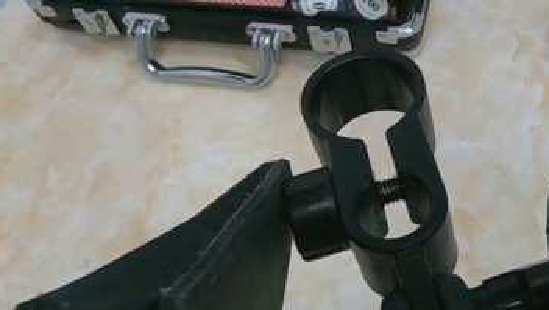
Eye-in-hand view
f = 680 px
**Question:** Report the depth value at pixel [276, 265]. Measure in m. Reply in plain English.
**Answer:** Somewhere near 0.099 m.

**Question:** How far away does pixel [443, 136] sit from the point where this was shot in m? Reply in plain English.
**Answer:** 0.429 m or so.

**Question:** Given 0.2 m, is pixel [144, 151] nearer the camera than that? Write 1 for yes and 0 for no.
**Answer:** 0

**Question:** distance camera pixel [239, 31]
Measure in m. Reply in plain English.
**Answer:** Looks like 0.487 m.

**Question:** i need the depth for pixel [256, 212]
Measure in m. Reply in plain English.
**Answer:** Its depth is about 0.117 m.

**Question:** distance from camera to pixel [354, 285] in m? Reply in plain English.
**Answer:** Roughly 0.397 m from the viewpoint.

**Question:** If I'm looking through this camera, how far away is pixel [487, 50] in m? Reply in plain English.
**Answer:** Looks like 0.453 m.

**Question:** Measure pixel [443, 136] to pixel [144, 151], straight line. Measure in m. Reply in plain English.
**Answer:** Somewhere around 0.204 m.

